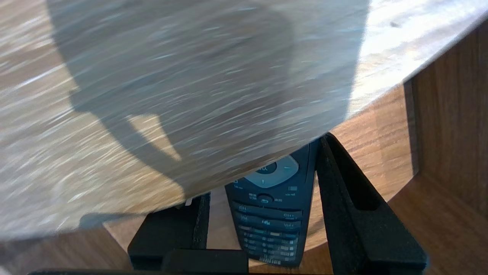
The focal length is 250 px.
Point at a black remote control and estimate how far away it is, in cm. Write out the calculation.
Location: (268, 195)
Endpoints: (226, 195), (311, 204)
Size in pixels = √((311 - 226)² + (204 - 195)²) = 85 px
Actual size ≈ 4.4 cm
Depth = focal length · actual size / size in pixels = 250 · 4.4 / 85 = 12.9 cm
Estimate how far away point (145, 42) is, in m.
0.068
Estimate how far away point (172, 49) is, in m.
0.068
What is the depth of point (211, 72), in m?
0.071
